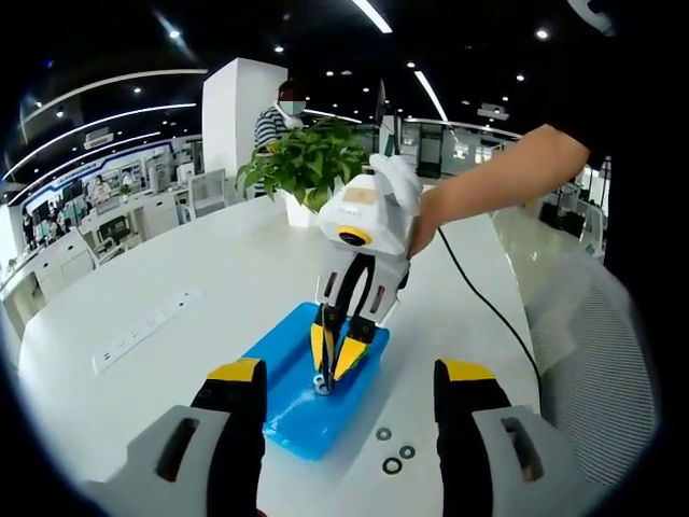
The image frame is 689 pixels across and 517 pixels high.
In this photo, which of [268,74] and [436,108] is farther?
[436,108]

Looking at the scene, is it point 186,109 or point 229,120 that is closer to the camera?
point 229,120

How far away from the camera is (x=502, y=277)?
1.428 feet

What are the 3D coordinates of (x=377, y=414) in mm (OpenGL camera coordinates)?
(30, -164, -200)

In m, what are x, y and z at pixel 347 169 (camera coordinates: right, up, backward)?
(-0.004, 0.239, -0.576)

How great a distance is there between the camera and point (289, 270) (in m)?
0.467

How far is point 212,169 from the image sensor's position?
9.276 feet

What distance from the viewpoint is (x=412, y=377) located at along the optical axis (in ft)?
0.790

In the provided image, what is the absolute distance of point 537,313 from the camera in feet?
1.013

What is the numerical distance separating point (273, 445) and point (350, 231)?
21.9cm

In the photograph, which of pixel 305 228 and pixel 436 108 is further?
pixel 436 108

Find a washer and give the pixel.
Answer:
[321,383]

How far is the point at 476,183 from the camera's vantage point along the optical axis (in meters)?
0.219

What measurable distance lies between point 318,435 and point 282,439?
50mm

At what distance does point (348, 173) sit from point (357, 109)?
221.64 inches

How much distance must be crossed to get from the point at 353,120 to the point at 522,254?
16.933ft

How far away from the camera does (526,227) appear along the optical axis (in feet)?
11.112

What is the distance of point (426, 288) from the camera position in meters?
0.410
